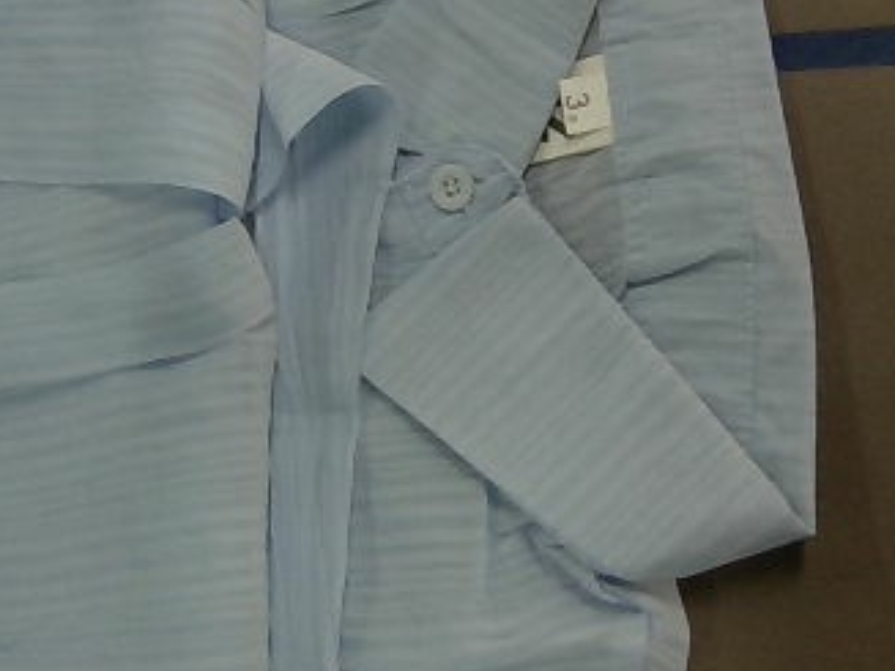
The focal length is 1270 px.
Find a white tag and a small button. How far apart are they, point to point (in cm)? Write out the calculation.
White tag: pixel (581, 124), depth ≈ 32.4 cm
Small button: pixel (452, 184), depth ≈ 33.2 cm
Gap across the image ≈ 3.5 cm
Depth gap = 33.2 - 32.4 = 0.8 cm
Distance = √(gap across the image² + depth gap²) = √(3.5² + 0.8²) = 3.6 cm
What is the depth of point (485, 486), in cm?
30.8
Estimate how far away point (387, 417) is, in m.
0.32
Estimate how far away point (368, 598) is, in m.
0.31
